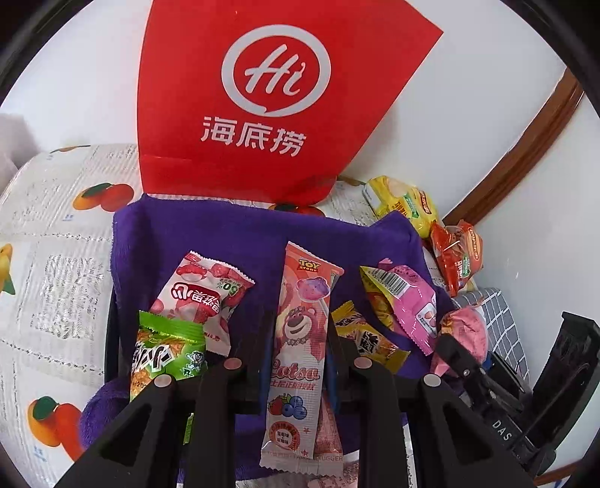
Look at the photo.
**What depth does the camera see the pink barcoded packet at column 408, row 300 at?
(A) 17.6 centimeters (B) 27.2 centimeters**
(A) 17.6 centimeters

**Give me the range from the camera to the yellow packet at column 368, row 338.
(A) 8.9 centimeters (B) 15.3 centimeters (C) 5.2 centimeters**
(B) 15.3 centimeters

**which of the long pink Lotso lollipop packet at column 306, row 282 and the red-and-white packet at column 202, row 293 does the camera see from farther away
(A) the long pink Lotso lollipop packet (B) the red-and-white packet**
(B) the red-and-white packet

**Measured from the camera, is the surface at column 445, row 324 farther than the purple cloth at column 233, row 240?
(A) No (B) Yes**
(A) No

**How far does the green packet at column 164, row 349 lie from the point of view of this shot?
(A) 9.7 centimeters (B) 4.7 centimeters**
(A) 9.7 centimeters

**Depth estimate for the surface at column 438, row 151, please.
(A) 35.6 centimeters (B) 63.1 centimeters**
(A) 35.6 centimeters

